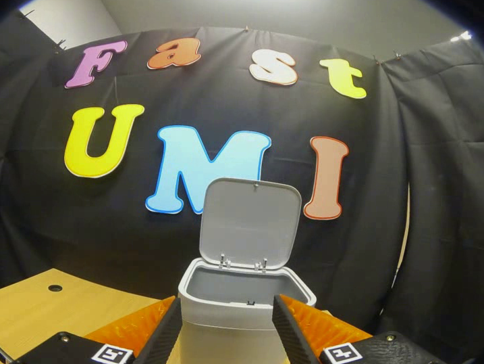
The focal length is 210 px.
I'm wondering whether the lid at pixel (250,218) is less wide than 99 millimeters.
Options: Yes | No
No
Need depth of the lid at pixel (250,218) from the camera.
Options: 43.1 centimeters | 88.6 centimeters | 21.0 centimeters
43.1 centimeters
